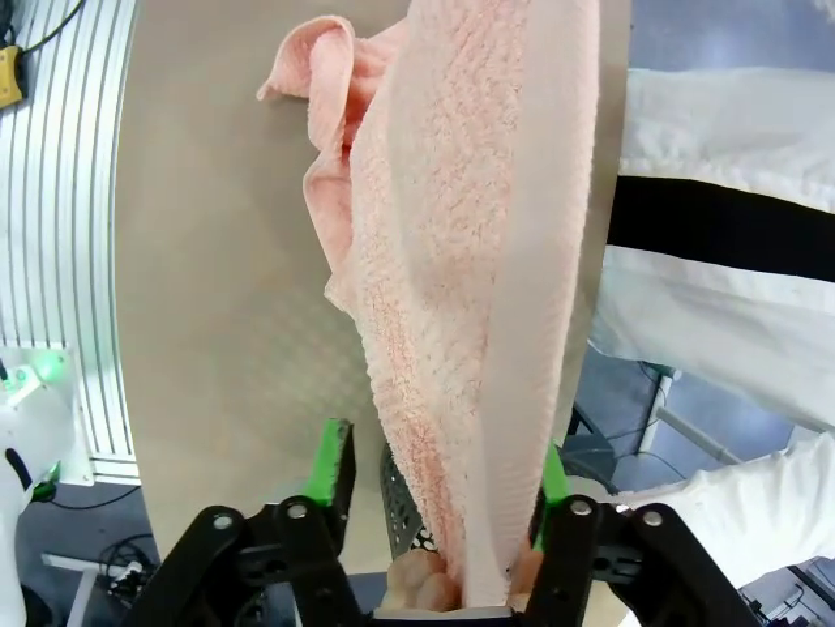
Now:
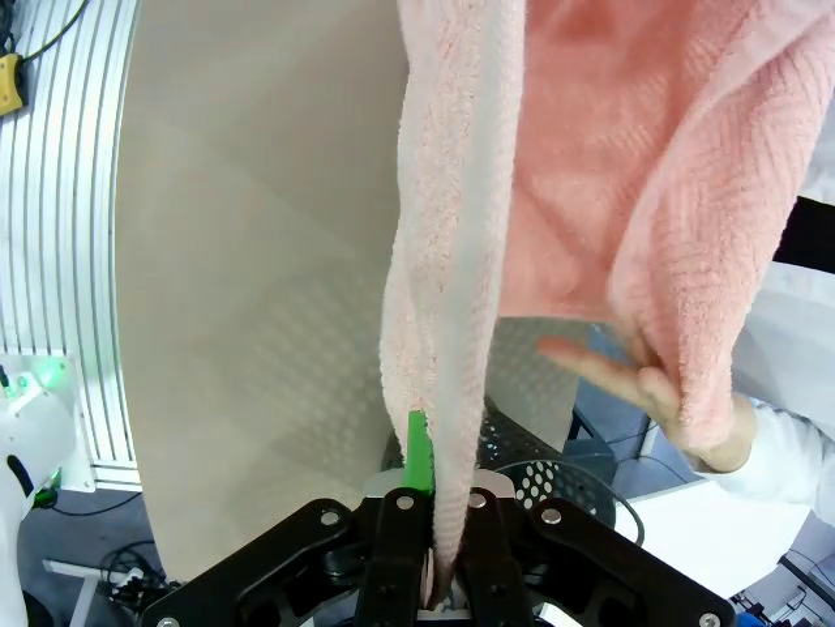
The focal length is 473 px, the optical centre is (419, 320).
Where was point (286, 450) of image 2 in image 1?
[285, 444]
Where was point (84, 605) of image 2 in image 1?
[82, 599]
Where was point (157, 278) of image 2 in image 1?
[156, 271]
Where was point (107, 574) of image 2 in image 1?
[106, 567]
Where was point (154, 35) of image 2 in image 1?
[155, 27]
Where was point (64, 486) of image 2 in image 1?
[63, 480]
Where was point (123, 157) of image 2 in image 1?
[123, 149]
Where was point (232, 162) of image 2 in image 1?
[233, 154]
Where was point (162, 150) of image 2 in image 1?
[162, 142]
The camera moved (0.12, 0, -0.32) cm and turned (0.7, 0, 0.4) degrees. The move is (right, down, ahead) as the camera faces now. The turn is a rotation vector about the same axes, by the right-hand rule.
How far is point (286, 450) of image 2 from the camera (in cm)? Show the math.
Same point in image 1: (285, 444)
Lens distortion: small
With the camera's turn undone = (285, 444) rotated by (-0.7, 0, -0.4) degrees = (285, 451)
Parallax in x = 285 - 286 = -1 px, too small to triangulate
Estimated depth ~ 55.3 cm
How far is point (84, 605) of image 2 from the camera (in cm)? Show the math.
Same point in image 1: (82, 599)
Lens distortion: too large to triangulate
Estimated depth ~ 126.8 cm
